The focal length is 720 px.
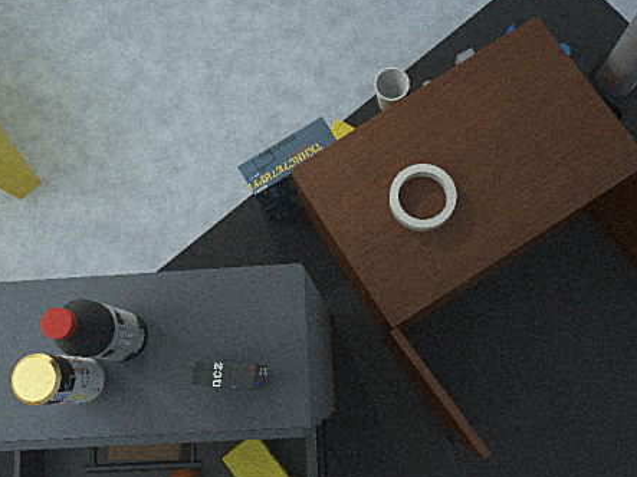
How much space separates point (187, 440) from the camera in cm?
86.2

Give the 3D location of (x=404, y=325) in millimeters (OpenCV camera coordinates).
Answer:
(166, 168, 1392)

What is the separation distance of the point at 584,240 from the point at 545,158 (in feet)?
1.17

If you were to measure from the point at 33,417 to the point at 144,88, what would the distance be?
61.35 inches

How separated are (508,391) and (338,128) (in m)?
0.61

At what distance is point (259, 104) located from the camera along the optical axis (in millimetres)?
2219

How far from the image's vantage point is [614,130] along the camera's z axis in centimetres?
112.6

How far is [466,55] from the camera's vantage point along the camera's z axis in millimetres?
1471

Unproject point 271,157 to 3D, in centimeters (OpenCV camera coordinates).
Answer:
(-8.2, -14.1, 125.7)

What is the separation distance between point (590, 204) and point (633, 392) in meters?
0.36

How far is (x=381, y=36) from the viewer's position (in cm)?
223.4

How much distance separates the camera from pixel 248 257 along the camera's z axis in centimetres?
145.5

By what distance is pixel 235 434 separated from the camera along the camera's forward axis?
0.86 metres

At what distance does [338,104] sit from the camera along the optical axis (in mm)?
2200
